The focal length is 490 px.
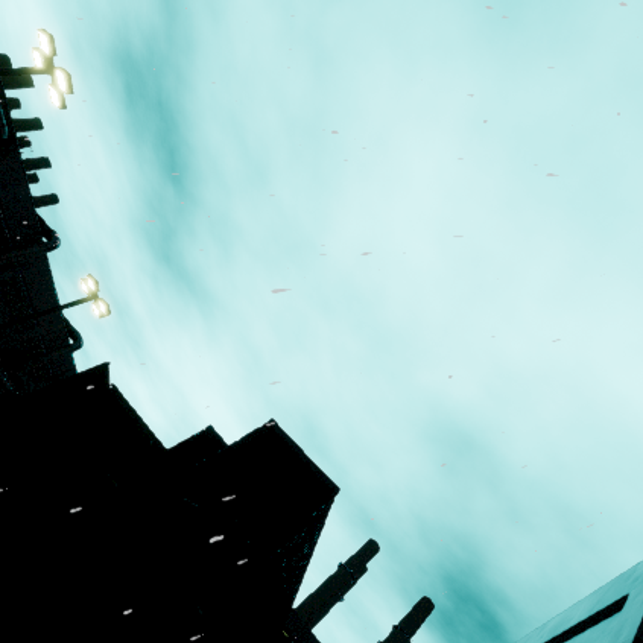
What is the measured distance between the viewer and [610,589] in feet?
31.6

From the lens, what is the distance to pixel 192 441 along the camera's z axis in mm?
15618

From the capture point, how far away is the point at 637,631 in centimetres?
716

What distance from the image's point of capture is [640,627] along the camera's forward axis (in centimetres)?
721

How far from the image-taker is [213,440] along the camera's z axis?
16.1 meters

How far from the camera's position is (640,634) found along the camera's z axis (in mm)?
7096

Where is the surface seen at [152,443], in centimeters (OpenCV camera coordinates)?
(-342, 260, 1055)

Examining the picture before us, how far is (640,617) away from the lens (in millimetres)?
7382

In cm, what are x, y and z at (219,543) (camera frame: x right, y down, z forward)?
(-183, 418, 916)

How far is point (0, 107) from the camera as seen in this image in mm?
40629

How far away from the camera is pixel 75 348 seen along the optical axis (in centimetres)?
5821
